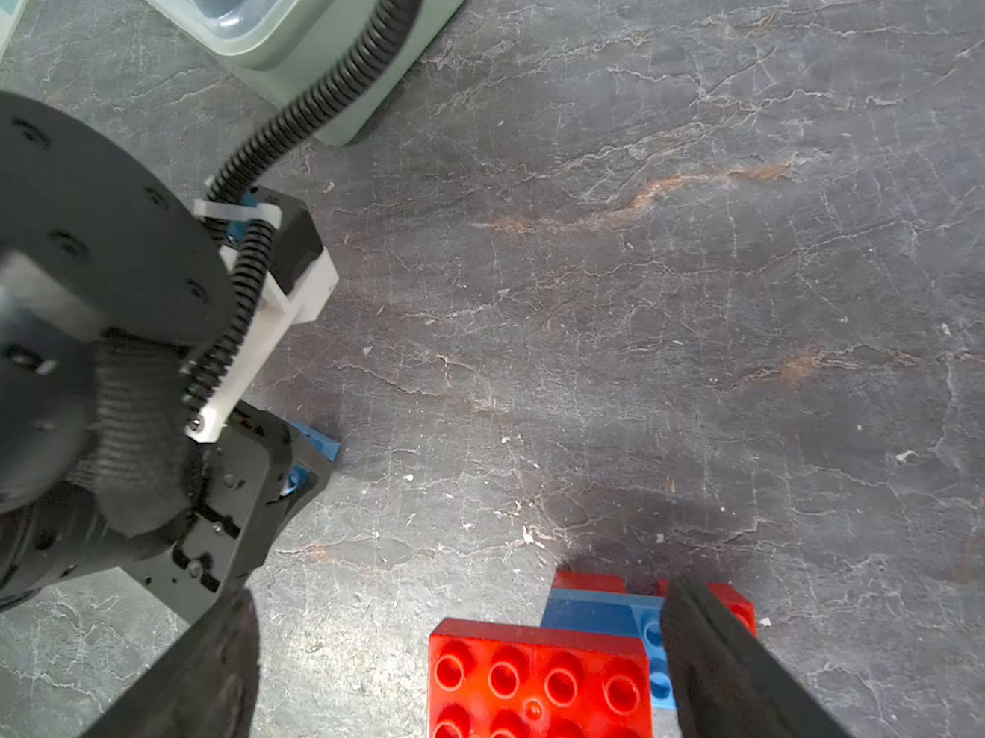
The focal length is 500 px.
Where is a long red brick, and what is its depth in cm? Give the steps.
Pixel: (541, 701)
Opposite edges: (428, 695), (650, 718)
Span in the image = sqrt((650 - 428)**2 + (718 - 695)**2) = 223 px
Actual span ~ 6.4 cm
Distance = focal length * actual span / span in the image = 500 * 6.4 / 223 = 14.3 cm
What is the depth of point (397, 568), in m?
0.277
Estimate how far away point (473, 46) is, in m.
0.339
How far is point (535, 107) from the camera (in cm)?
31.8
